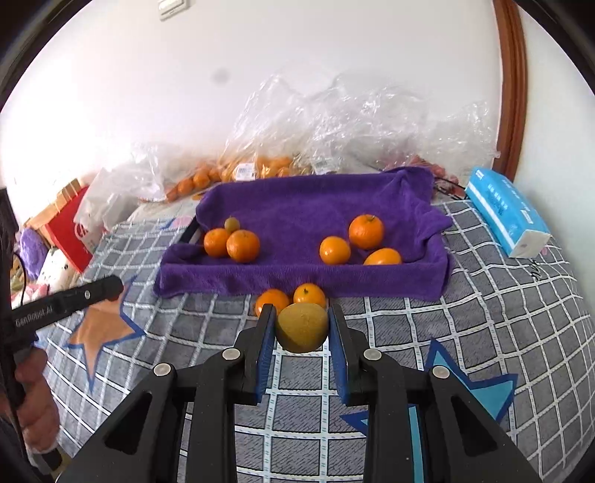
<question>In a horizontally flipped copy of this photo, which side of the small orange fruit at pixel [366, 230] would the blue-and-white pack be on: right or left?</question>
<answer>left</answer>
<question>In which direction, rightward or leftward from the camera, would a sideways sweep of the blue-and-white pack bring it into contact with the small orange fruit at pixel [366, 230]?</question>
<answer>leftward</answer>
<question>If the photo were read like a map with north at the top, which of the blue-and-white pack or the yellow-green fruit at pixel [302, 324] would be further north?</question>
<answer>the blue-and-white pack</answer>
